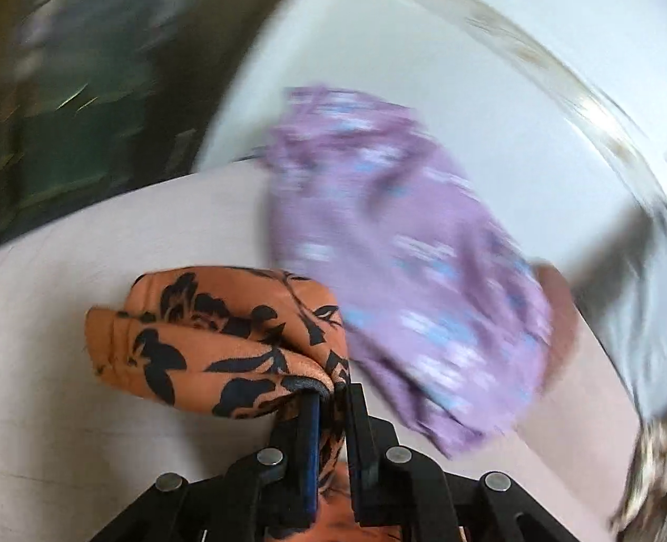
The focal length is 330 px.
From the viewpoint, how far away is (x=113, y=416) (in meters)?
0.162

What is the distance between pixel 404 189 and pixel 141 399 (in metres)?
0.431

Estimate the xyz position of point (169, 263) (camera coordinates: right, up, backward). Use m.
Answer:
(-0.157, 0.010, -0.285)

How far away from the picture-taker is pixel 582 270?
2.062 ft

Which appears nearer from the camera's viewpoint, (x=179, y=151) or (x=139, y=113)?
(x=139, y=113)

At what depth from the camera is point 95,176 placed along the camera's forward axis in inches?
22.12

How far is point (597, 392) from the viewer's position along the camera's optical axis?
44.6 centimetres

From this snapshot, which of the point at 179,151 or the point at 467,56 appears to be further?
the point at 179,151

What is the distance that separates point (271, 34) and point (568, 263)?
929 mm

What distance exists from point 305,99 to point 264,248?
1.254 feet

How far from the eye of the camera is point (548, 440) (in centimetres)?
46.5

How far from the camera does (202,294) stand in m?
0.118

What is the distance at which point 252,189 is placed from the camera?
0.467 m

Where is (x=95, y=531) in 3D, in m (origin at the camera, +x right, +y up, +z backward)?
(-0.139, -0.144, -0.100)

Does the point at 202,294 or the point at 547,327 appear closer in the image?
the point at 202,294

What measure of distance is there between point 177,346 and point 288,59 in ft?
2.930

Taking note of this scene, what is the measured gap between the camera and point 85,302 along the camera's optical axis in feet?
0.667
